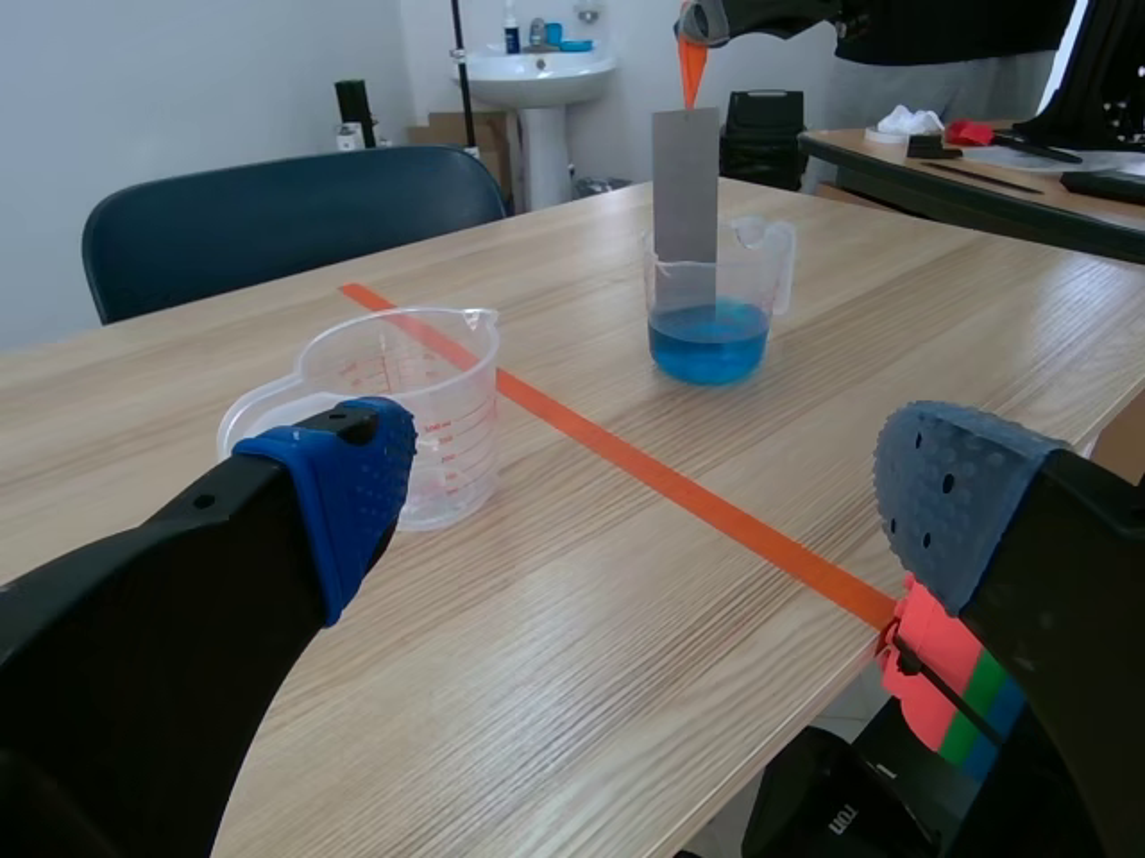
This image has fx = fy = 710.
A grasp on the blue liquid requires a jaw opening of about 0.051 metres.
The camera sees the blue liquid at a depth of 0.440 metres.
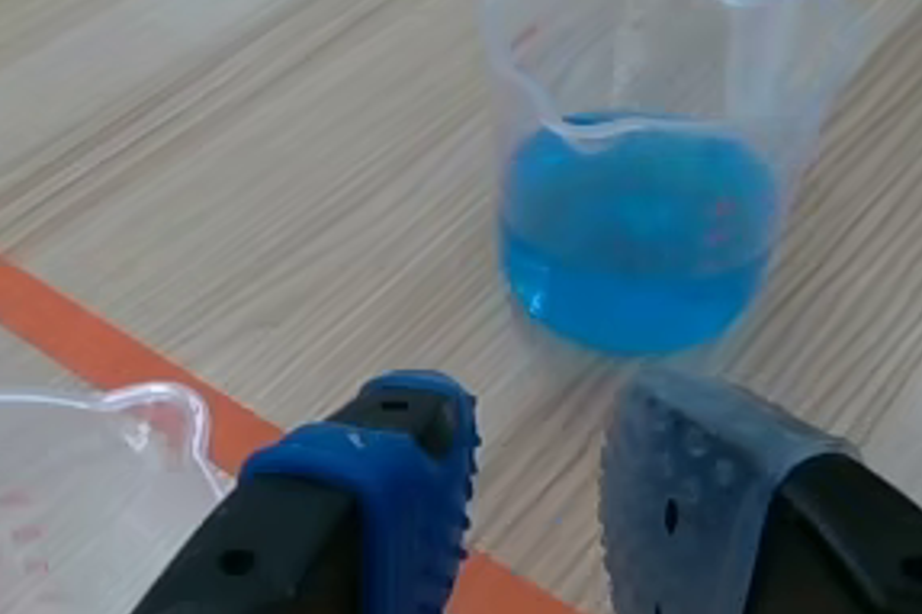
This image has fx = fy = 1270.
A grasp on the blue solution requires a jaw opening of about 0.071 metres.
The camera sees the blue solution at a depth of 0.319 metres.
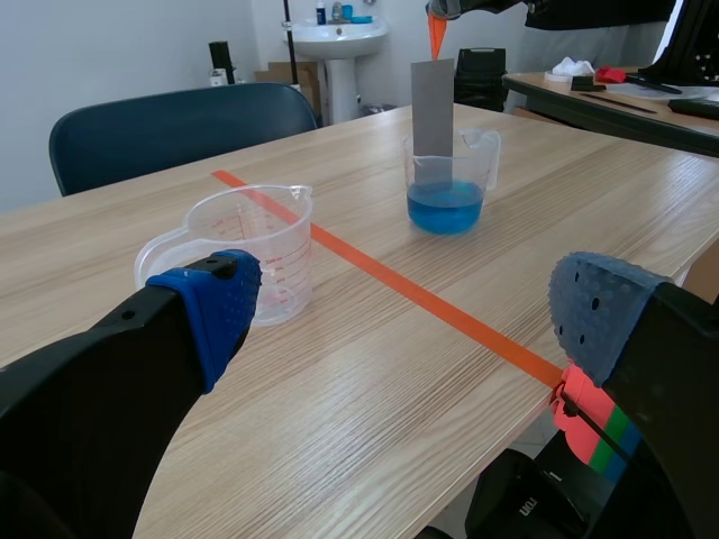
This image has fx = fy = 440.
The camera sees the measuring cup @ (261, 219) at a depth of 0.358 metres.
